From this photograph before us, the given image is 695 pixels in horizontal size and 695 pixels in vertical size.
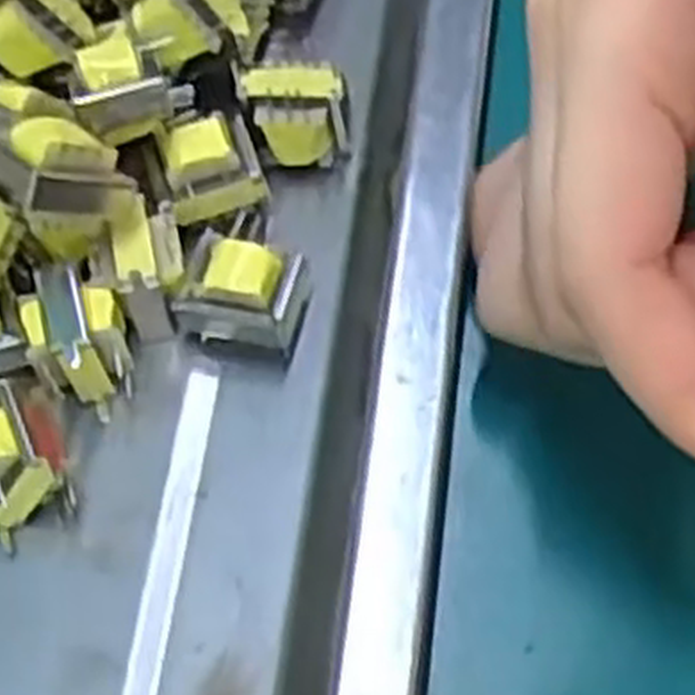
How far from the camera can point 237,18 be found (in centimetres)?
23.5

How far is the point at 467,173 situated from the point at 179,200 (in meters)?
0.053

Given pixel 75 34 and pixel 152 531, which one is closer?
pixel 152 531

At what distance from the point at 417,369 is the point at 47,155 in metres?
0.068

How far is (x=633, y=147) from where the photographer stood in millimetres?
165

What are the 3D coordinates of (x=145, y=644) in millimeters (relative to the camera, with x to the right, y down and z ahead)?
(-33, 49, 199)

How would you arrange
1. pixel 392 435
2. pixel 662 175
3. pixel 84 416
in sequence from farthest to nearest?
pixel 84 416 → pixel 392 435 → pixel 662 175

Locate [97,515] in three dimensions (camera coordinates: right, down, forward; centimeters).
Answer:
(-4.3, 2.9, 21.3)

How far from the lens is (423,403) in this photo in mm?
198

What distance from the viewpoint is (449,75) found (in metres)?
0.233

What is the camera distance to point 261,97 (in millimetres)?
237

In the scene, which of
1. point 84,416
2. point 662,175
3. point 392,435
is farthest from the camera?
point 84,416

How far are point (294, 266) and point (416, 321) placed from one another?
2.8cm

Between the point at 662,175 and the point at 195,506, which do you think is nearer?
the point at 662,175

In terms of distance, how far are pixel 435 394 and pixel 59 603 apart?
0.235 ft

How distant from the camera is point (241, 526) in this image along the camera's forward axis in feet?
0.689

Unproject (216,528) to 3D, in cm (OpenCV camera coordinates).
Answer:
(-2.3, 3.1, 21.0)

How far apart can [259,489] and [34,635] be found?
4.4 centimetres

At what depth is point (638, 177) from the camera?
16.6 cm

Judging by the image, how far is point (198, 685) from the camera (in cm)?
19.5

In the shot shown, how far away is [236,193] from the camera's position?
0.233 m

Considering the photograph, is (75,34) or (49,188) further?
(75,34)
